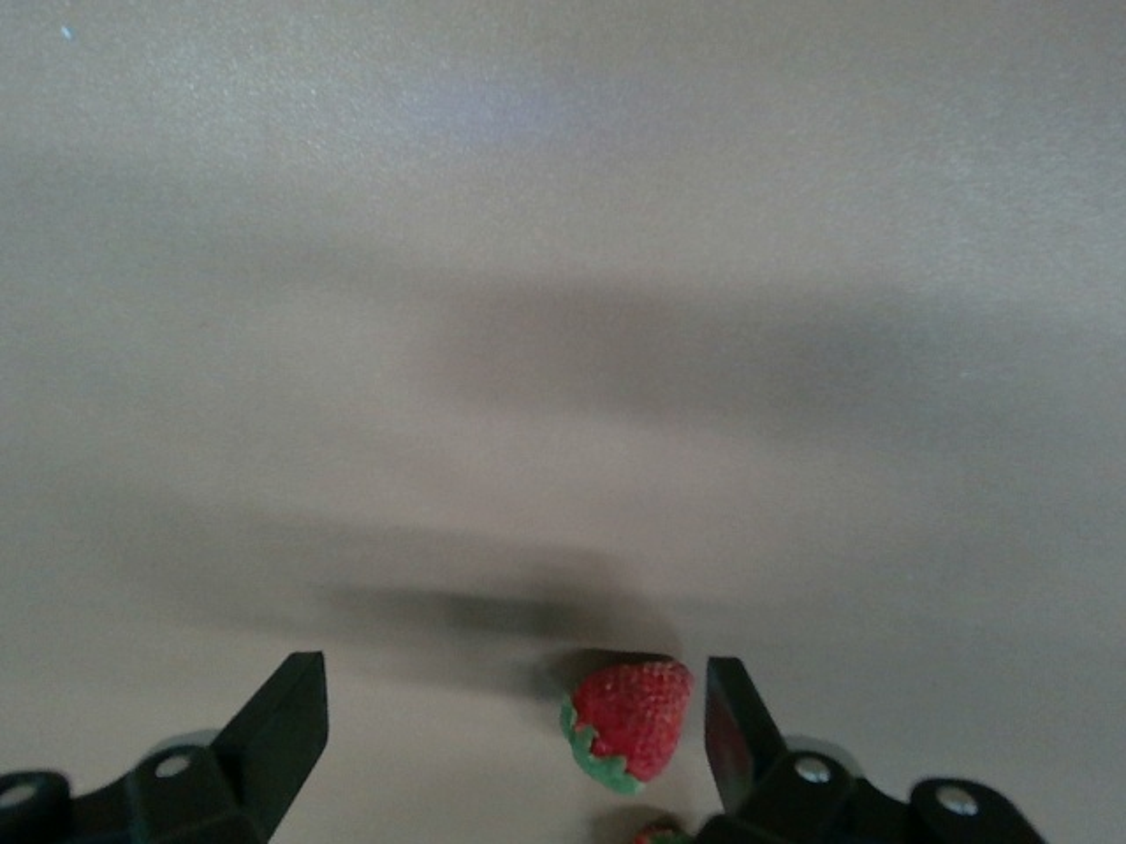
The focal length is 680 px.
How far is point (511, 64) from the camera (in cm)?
14.7
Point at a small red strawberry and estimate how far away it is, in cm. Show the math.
Position in the image: (623, 716)
Edge pixels: (605, 784), (636, 663)
Apparent size = √((636 - 605)² + (784 - 663)²) = 125 px
True size ≈ 3.1 cm
Depth = focal length × true size / apparent size = 680 × 3.1 / 125 = 16.9 cm
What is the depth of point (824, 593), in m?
0.18
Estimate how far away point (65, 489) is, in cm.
17.8
